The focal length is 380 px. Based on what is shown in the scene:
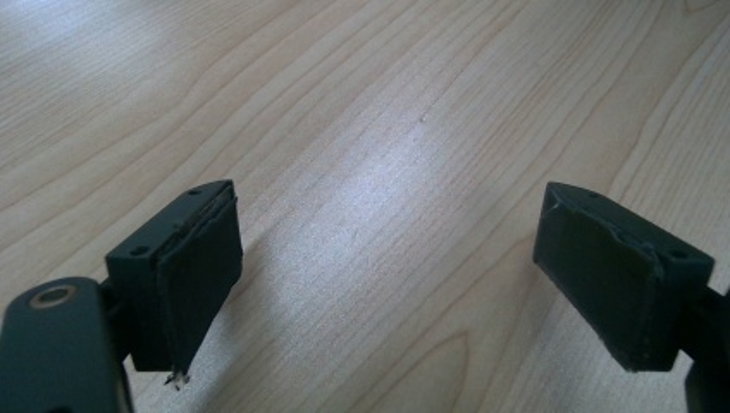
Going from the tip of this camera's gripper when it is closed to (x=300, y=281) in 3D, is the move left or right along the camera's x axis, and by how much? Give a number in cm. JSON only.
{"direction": "left", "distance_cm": 2.9}

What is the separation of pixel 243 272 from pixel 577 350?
97 mm

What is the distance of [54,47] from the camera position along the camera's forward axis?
0.466ft

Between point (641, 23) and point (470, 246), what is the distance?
13.6cm

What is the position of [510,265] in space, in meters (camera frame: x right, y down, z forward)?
(0.044, 0.018, 0.113)

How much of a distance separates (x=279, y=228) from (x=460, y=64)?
0.313 ft

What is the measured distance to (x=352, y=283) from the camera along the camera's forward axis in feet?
0.358

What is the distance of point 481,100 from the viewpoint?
140 millimetres

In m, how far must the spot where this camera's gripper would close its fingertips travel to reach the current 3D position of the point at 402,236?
0.009

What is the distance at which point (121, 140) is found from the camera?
0.126 metres

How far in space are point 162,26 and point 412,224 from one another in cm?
12.8

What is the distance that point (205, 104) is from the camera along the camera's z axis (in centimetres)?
13.4

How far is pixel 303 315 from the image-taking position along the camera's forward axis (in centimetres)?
10.5

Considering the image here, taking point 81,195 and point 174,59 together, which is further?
point 174,59

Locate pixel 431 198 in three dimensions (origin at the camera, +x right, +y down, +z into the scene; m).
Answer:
(0.021, -0.003, 0.122)

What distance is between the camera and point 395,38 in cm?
15.2

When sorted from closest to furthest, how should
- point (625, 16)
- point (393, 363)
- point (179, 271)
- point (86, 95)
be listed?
point (179, 271), point (393, 363), point (86, 95), point (625, 16)

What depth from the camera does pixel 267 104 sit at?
0.135 meters

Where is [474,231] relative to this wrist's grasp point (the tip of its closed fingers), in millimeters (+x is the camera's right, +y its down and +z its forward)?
(24, 6, 6)

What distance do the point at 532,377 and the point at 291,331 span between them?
2.62 inches

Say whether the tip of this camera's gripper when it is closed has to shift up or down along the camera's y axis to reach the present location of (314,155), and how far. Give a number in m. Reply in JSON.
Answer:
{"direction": "up", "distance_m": 0.019}

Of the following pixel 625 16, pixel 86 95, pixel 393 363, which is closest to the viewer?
pixel 393 363

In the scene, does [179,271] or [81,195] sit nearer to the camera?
[179,271]

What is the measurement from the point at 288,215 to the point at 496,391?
0.077 meters

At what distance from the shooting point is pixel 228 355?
3.91 inches

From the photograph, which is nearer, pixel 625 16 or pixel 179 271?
pixel 179 271

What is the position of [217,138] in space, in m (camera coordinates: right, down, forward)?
(-0.051, -0.023, 0.128)
